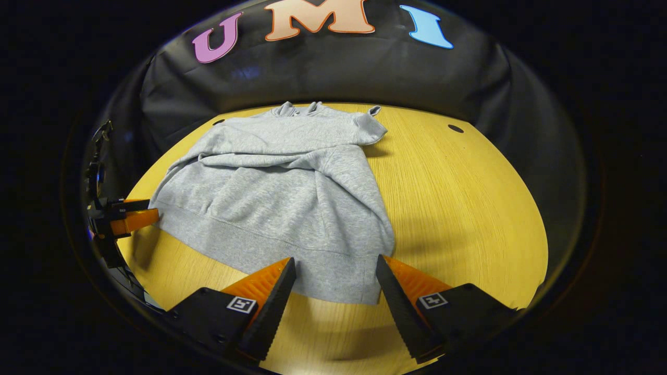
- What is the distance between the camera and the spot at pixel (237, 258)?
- 13.9 cm.
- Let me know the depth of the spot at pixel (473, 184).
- 21.1 cm.
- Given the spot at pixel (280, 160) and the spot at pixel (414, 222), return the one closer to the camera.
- The spot at pixel (414, 222).
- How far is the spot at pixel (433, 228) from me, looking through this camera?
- 16.1 cm.
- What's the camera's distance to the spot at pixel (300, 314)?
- 10.5 cm.
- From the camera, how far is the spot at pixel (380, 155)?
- 26.3 cm.
